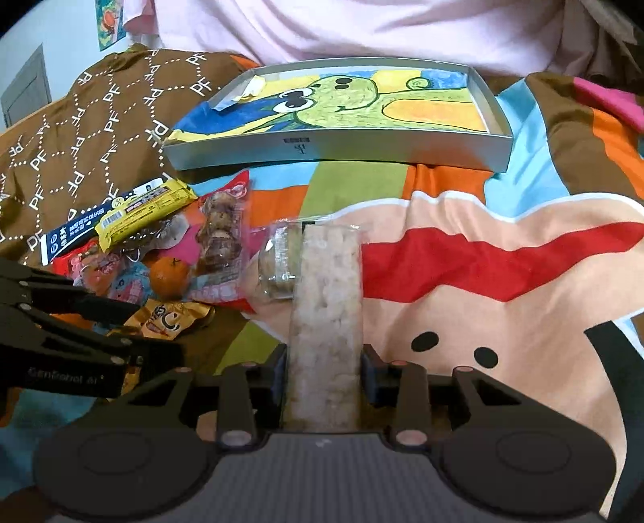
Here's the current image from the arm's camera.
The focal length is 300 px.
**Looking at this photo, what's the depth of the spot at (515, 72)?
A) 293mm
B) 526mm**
A

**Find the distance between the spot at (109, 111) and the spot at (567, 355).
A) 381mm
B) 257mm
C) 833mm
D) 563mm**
D

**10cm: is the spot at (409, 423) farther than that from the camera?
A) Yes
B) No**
B

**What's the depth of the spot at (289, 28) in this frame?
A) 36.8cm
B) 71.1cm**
A

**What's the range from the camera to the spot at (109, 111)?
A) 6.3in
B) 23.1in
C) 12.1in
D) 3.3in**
C

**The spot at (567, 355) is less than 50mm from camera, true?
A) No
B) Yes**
A

